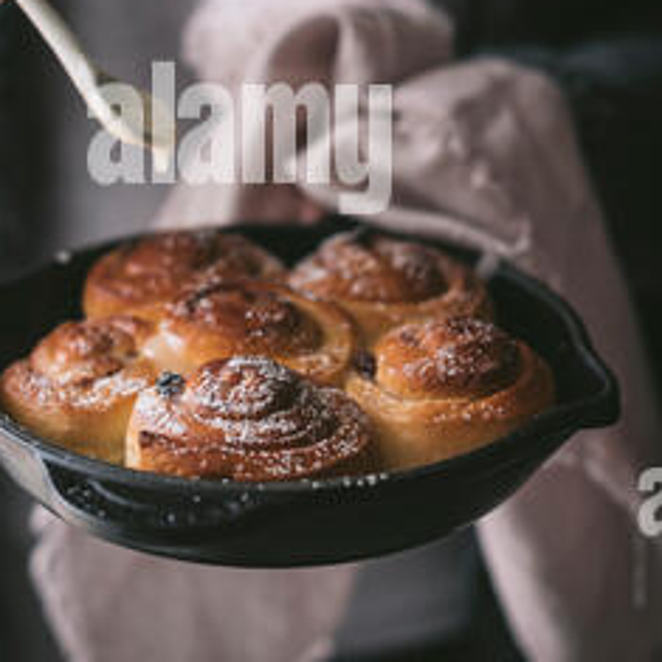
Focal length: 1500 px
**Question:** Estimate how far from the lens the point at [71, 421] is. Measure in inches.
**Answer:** It's about 20.1 inches away.

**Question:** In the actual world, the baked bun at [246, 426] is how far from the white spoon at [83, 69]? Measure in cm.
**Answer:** It's about 15.5 centimetres.

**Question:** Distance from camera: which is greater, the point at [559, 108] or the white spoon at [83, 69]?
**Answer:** The farther one is the point at [559, 108].

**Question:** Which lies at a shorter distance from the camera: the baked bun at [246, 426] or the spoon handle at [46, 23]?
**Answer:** Pretty sure it's the baked bun.

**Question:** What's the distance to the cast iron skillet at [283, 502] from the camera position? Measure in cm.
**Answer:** I'd estimate 44.2 centimetres.

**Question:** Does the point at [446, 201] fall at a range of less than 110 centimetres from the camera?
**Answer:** Yes

